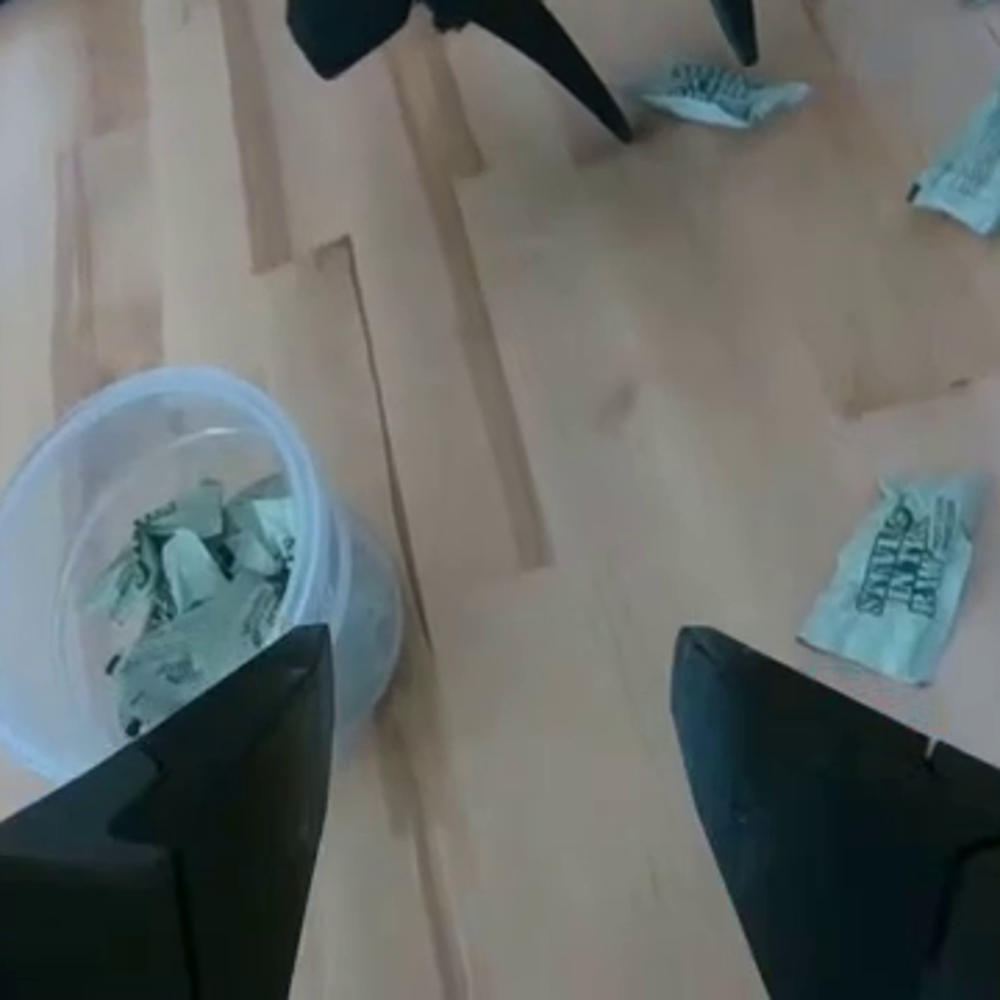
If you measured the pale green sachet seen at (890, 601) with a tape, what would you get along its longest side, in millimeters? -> 53mm
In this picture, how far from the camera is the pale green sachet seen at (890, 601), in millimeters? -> 223mm
